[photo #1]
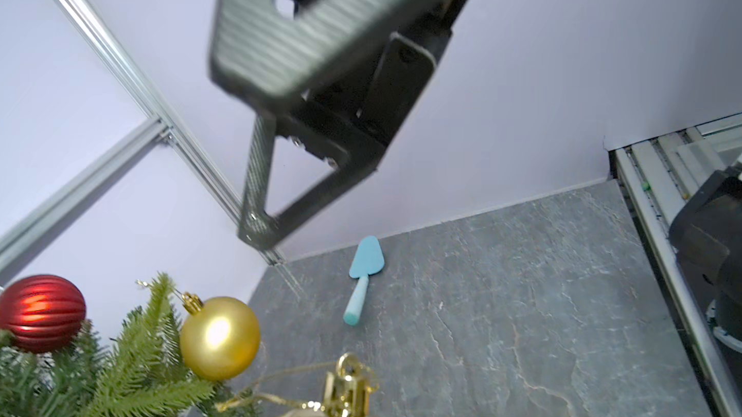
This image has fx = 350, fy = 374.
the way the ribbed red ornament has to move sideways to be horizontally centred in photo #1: right.
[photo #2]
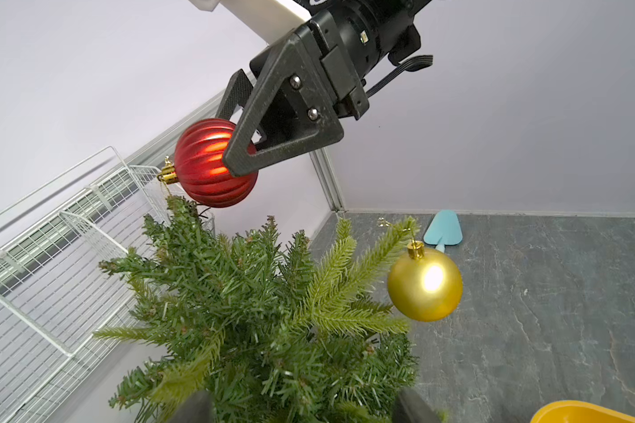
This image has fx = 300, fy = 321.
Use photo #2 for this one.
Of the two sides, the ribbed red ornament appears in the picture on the left.
